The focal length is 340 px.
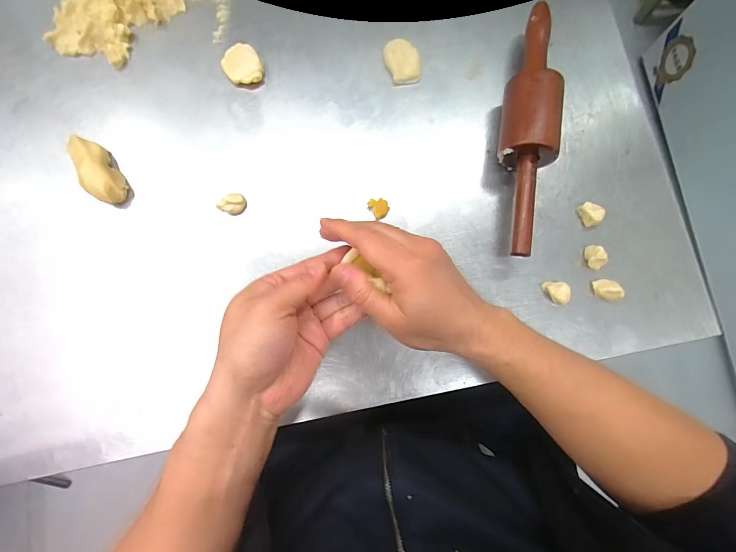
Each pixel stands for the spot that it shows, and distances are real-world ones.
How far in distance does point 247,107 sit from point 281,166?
0.09 meters

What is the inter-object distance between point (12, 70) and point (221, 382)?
52.5 cm

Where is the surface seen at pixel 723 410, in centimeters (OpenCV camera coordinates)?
(138.4, 52.5, 134.2)

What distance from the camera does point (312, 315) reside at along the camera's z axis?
30.7 centimetres

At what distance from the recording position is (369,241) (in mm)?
268

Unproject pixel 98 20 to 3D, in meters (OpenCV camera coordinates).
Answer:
(-0.341, -0.323, 0.436)

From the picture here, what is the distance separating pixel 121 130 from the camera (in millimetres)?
437

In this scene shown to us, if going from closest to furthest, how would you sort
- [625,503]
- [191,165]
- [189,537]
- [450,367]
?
1. [189,537]
2. [625,503]
3. [450,367]
4. [191,165]

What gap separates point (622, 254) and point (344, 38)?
430 millimetres

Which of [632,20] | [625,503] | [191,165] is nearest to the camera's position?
[625,503]

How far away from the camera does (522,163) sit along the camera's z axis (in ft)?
1.24

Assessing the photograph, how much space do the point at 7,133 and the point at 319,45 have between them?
410mm

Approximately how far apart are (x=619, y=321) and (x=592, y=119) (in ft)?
0.81

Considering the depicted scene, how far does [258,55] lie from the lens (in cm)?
43.9

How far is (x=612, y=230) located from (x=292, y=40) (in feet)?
1.51

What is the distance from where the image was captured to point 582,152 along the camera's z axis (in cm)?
42.0

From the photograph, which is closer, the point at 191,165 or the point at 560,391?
the point at 560,391

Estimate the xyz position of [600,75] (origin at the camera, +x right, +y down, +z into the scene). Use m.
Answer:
(0.292, -0.252, 0.432)

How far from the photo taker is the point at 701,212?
147.6 cm

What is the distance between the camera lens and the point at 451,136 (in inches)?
16.69

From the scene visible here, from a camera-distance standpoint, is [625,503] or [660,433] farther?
[625,503]

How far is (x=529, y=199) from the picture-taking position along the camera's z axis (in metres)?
0.37
